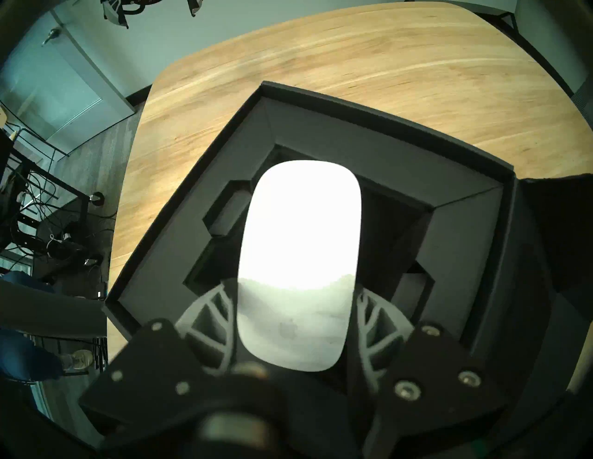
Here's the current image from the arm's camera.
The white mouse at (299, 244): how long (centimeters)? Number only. 10.8
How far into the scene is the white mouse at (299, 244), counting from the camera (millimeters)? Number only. 109
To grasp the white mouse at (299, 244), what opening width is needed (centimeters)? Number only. 5.7
